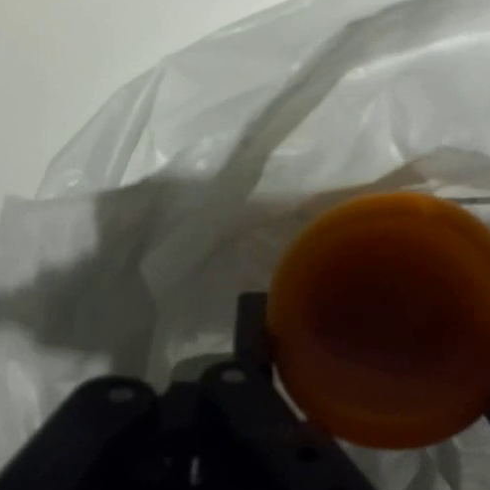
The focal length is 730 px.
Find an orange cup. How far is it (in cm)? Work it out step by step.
Location: (392, 296)
Edges: (395, 193), (395, 447)
Size in the image = 447 - 193 = 254 px
Actual size ≈ 5.1 cm
Distance from the camera = focal length · actual size / size in the image = 730 · 5.1 / 254 = 14.7 cm
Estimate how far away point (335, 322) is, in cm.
14.9
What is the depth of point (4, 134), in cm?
21.9
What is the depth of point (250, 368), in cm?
12.7
